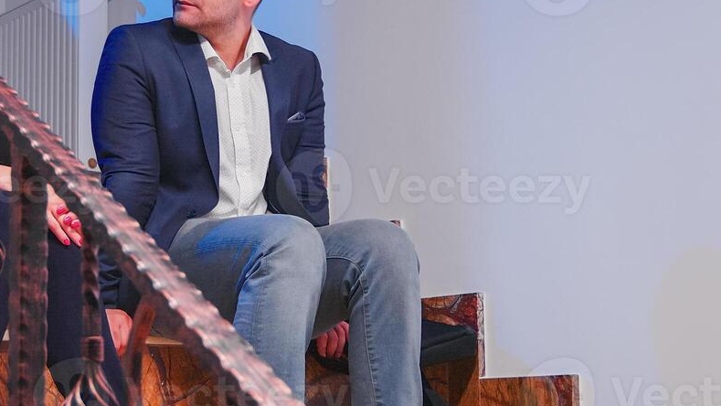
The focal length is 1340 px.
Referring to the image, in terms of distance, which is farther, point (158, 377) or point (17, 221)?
point (158, 377)

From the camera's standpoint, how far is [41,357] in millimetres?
1278

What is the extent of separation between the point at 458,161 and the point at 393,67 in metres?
0.36

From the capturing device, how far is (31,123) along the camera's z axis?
4.20ft

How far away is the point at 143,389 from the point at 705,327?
3.52 ft

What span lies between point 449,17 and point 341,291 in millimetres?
1016

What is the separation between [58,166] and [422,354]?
5.67 feet

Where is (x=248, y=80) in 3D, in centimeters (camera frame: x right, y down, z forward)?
(-23, -25, 275)

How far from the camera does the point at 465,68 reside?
3.20 metres

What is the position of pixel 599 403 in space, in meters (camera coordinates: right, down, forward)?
(0.48, 0.41, 2.77)

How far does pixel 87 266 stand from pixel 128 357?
0.10 metres

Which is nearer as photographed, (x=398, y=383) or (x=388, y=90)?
(x=398, y=383)

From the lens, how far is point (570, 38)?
9.75 ft

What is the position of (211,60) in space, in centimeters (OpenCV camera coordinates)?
(-30, -29, 273)

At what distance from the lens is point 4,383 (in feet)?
7.16

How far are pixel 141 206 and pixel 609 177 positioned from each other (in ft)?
3.22

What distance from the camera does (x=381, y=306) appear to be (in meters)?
2.43

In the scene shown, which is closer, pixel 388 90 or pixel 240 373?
pixel 240 373

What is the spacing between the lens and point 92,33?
4535 mm

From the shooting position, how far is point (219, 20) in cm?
270

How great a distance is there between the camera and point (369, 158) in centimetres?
344

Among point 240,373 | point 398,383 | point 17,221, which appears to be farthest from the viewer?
point 398,383

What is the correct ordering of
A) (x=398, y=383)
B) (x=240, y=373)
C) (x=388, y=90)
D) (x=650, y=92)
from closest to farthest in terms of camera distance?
(x=240, y=373) < (x=398, y=383) < (x=650, y=92) < (x=388, y=90)
